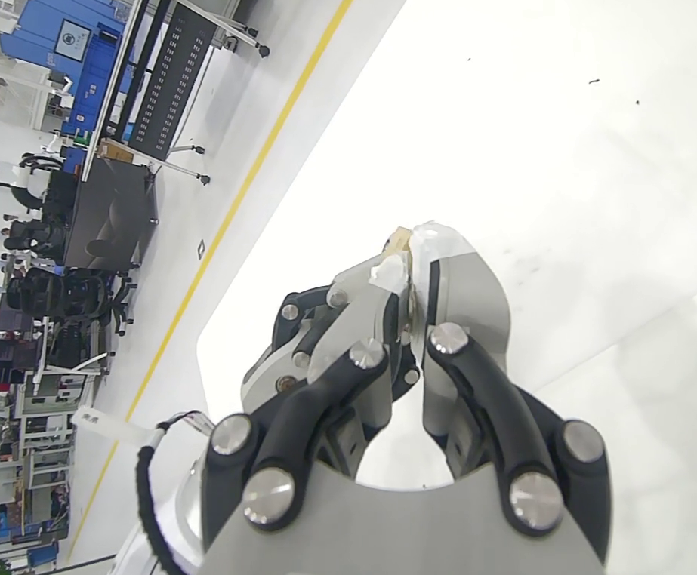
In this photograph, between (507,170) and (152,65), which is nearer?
(507,170)

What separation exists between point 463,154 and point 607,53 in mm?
140

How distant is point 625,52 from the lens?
23.5cm

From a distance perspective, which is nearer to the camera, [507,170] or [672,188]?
[672,188]

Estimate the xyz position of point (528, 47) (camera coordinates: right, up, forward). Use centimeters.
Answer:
(16.4, 21.7, 29.3)

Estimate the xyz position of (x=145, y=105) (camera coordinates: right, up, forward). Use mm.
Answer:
(-1341, 1205, 2444)

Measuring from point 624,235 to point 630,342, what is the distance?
7.6 centimetres

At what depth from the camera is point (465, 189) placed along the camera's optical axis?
1.098ft

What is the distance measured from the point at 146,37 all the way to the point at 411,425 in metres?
2.786

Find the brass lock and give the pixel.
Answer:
(398, 241)

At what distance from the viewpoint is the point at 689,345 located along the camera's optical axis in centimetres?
20.7

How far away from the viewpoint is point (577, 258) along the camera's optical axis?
10.19 inches

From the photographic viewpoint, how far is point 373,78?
0.446 metres

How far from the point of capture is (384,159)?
1.381 feet

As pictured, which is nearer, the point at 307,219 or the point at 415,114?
the point at 415,114

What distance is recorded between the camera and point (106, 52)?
2.290 meters

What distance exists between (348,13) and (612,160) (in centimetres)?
190.9

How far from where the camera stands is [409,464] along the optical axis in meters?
0.376
